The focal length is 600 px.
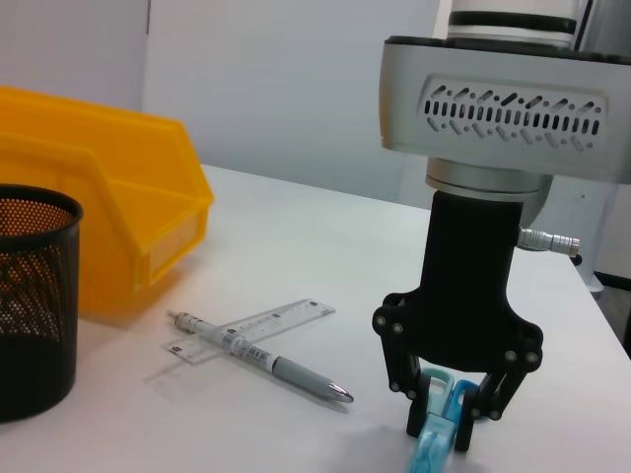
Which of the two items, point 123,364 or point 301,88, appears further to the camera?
point 301,88

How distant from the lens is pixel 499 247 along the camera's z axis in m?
0.272

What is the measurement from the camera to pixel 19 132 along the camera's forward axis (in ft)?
1.702

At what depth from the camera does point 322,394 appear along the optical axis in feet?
1.215

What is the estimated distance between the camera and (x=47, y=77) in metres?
0.651

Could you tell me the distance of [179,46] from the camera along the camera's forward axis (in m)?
0.859

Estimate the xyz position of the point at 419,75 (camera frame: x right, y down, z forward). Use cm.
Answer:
(4.3, -6.4, 23.7)

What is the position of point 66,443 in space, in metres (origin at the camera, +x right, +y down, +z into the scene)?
(-0.122, 0.104, 0.306)

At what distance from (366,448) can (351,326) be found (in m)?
0.140

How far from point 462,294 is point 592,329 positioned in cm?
31.2

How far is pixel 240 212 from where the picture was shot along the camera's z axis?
2.240ft

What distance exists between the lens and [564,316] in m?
0.551

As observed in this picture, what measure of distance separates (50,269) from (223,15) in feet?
2.076

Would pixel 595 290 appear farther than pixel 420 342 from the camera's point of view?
Yes

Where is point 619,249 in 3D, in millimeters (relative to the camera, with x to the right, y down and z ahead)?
(1425, 50, 2779)

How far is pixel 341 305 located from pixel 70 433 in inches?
9.56

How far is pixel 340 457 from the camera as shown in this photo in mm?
328

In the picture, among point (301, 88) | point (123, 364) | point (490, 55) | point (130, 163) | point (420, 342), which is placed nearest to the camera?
point (490, 55)

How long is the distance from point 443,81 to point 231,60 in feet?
2.227

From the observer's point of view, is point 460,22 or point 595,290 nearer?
point 460,22

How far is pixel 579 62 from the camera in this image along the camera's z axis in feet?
0.716

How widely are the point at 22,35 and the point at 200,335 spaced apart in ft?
1.264

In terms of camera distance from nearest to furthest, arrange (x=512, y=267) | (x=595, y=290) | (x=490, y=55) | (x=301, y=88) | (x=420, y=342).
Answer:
(x=490, y=55)
(x=420, y=342)
(x=512, y=267)
(x=301, y=88)
(x=595, y=290)
